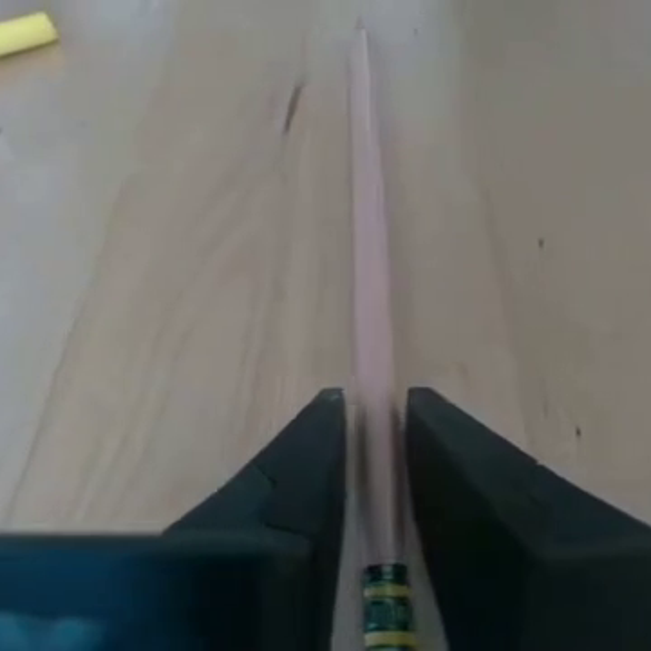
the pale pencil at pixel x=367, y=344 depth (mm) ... 105
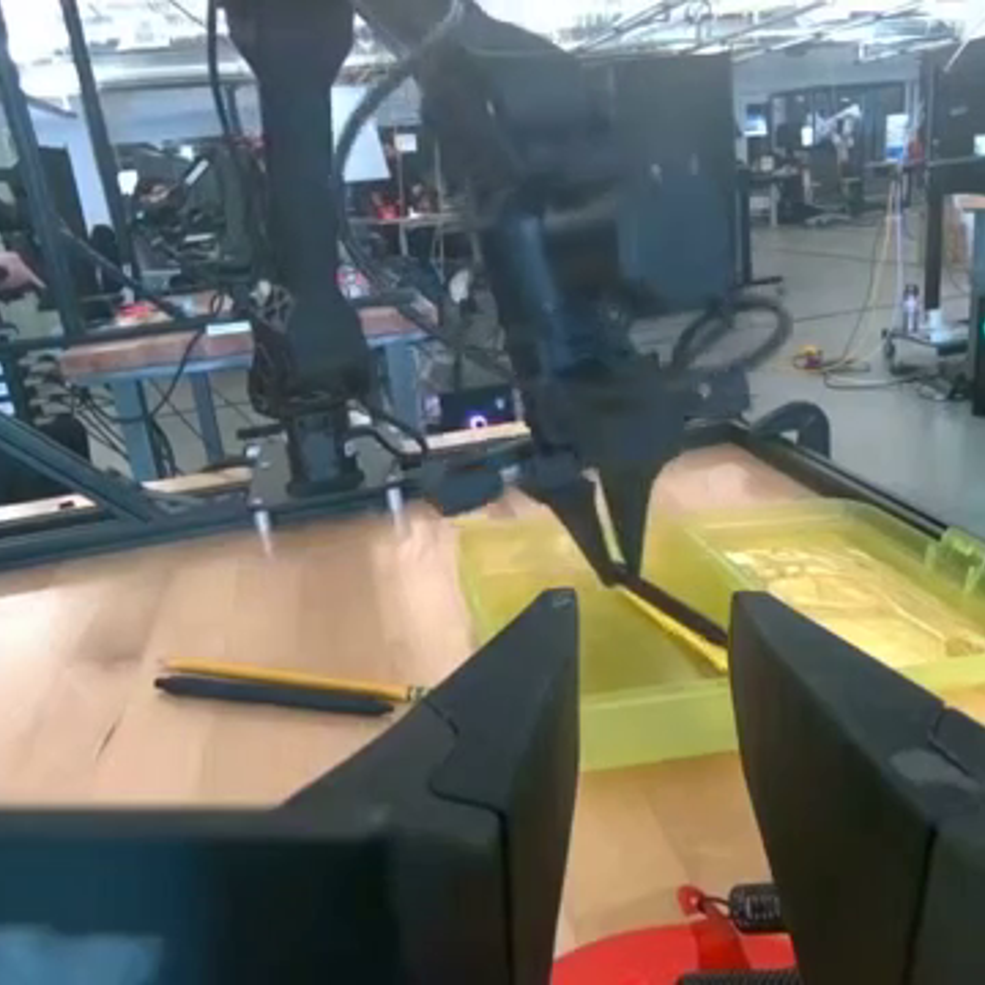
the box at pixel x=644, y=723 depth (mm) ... 364
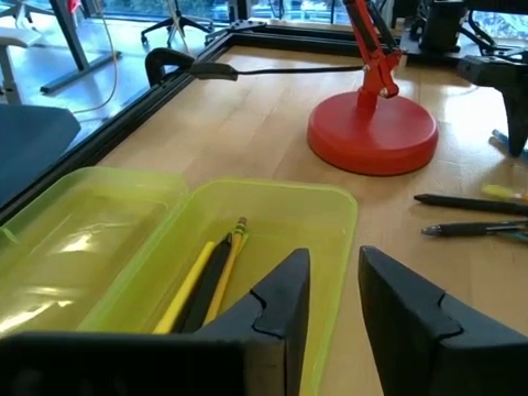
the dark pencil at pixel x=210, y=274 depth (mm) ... 270
